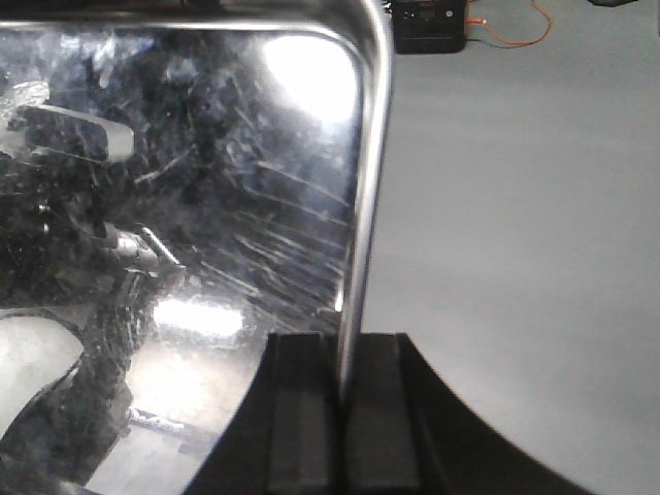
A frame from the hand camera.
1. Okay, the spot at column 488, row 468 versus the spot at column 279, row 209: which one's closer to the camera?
the spot at column 488, row 468
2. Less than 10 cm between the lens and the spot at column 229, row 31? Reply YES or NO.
NO
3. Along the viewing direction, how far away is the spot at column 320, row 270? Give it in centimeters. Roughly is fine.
about 17 cm
